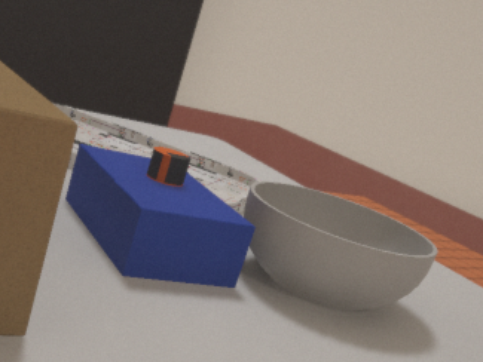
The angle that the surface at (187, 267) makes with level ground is 90°.
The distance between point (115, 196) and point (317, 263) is 9 cm.
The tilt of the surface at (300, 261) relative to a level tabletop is 71°.
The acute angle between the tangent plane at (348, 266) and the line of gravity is 8°.
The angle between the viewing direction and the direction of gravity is 79°.
